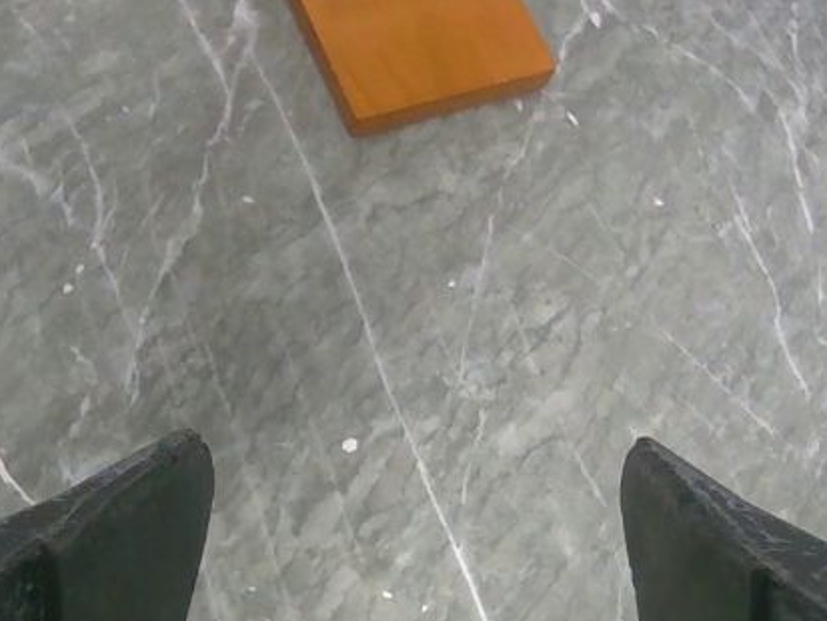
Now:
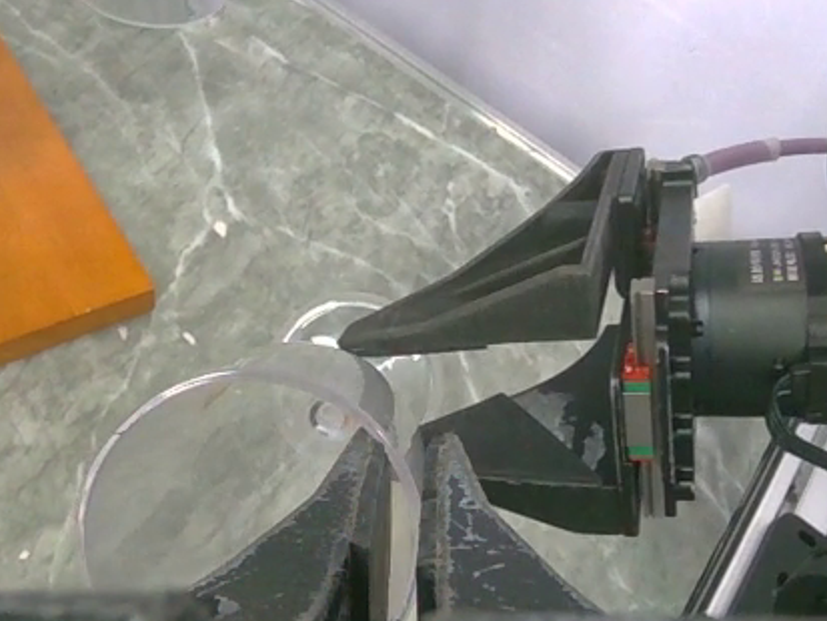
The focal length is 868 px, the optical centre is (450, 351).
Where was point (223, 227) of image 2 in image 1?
[597, 18]
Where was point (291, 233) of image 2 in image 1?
[655, 33]
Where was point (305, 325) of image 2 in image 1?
[667, 123]
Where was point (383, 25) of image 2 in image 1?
out of view
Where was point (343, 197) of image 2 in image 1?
[700, 4]
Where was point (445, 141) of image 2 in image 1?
out of view
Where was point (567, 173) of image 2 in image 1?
out of view
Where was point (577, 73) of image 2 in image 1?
out of view
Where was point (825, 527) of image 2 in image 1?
out of view
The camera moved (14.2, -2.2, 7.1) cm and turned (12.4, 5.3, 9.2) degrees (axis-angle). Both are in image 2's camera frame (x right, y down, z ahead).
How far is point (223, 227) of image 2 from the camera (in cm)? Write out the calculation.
In image 1: (597, 18)
Lens distortion: small
With the camera's turn undone = (597, 18) rotated by (-12.4, -5.3, -9.2) degrees = (473, 210)
Shift in x = 473 - 223 = 250 px
Pixels from centre = 473 - 450 = 23 px
Depth = (focal length * move right - pixels from centre * move ahead) / shift = (868 * 14.2 - 23 * 7.1) / 250 = (12325.6 - 163.3) / 250 = 12162.3 / 250 = 48.6 cm
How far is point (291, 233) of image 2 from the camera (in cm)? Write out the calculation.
In image 1: (655, 33)
Lens distortion: small
With the camera's turn undone = (655, 33) rotated by (-12.4, -5.3, -9.2) degrees = (528, 216)
Shift in x = 528 - 291 = 237 px
Pixels from centre = 528 - 450 = 78 px
Depth = (focal length * move right - pixels from centre * move ahead) / shift = (868 * 14.2 - 78 * 7.1) / 237 = (12325.6 - 553.8) / 237 = 11771.8 / 237 = 49.7 cm
